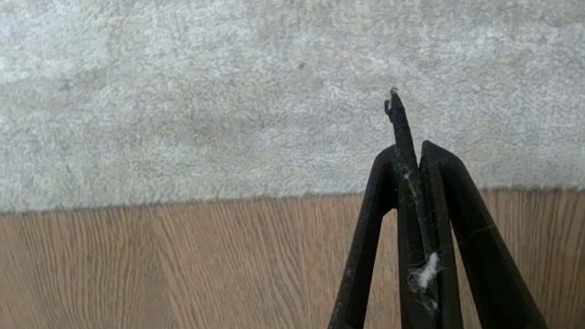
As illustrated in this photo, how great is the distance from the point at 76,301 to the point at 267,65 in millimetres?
309

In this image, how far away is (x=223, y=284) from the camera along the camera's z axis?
56.4 centimetres

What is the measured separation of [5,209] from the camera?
0.56m

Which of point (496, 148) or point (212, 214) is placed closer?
point (496, 148)

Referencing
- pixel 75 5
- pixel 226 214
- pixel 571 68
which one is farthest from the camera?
pixel 226 214

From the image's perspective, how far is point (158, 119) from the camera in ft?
1.65

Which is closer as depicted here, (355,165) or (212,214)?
(355,165)

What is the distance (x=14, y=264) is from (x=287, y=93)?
321 millimetres

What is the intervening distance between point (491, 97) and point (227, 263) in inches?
10.97

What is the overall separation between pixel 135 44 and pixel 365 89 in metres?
0.18

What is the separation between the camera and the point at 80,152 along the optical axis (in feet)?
1.72

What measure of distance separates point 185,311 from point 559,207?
363 mm

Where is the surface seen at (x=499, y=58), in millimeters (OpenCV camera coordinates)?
(157, -81, 438)

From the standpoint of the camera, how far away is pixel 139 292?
58.0 centimetres

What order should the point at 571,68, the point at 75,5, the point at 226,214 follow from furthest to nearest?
the point at 226,214 > the point at 75,5 > the point at 571,68

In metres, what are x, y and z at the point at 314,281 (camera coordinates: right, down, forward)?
(0.021, 0.109, 0.547)

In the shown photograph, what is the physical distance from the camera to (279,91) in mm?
476

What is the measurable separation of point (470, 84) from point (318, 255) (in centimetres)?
20.5

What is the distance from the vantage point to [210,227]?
1.779ft

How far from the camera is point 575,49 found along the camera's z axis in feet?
1.39

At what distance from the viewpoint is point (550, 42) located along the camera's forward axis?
0.43 m

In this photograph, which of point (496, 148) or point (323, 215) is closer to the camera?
point (496, 148)

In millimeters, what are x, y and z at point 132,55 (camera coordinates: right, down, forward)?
(-123, -84, 485)
